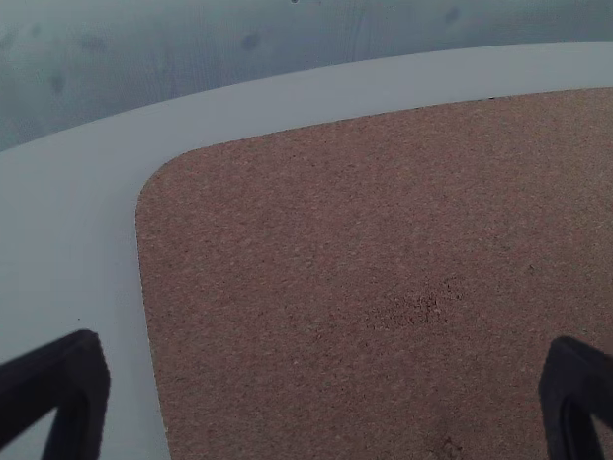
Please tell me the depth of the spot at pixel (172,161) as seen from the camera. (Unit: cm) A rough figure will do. 30 cm.
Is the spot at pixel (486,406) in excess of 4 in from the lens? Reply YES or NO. YES.
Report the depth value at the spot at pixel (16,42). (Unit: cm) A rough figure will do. 52 cm.
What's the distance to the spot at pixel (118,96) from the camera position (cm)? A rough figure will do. 65 cm.
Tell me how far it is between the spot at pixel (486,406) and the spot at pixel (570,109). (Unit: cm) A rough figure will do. 21 cm.
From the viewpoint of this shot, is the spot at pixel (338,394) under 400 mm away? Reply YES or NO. YES.
